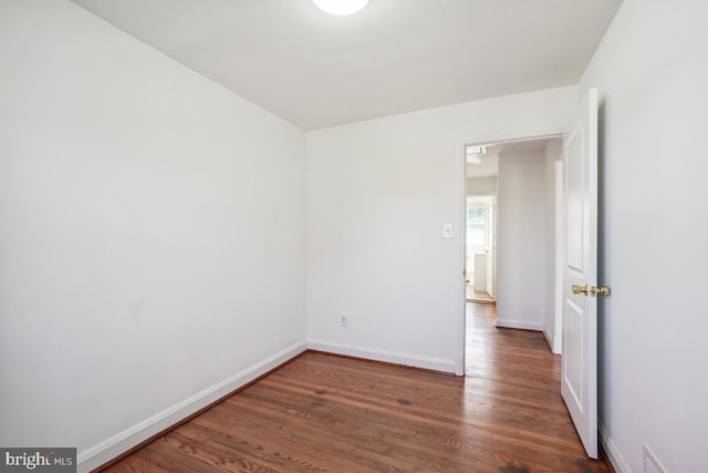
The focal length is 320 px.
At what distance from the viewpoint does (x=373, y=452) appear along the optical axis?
1865 mm

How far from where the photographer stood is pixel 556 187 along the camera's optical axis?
3451 millimetres

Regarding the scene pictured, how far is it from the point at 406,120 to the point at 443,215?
980 mm

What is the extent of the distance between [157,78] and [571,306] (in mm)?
3062

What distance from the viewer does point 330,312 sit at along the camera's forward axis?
11.4 ft

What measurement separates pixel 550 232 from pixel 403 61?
2.79 m

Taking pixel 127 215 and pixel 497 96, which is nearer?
pixel 127 215

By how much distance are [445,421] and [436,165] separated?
2062 millimetres

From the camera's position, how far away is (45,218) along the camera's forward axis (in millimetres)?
1530

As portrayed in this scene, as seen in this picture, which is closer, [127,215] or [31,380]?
[31,380]

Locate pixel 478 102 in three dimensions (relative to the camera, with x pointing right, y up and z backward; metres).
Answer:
(1.08, 1.16, -2.81)

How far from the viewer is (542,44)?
6.49ft

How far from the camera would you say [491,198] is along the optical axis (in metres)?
7.18

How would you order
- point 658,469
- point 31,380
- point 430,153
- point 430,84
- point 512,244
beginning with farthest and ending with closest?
point 512,244, point 430,153, point 430,84, point 31,380, point 658,469

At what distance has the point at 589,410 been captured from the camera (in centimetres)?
176

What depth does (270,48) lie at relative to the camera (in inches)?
79.8

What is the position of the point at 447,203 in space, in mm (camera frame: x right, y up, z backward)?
(847, 301, -2934)

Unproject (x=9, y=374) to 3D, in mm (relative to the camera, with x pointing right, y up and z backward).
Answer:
(-1504, -603, -1413)

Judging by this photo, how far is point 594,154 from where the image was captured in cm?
174

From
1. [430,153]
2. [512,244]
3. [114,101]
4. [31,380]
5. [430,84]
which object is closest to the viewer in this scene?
[31,380]

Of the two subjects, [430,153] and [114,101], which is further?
[430,153]

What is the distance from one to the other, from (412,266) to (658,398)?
6.45 ft

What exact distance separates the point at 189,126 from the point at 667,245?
2.66 meters
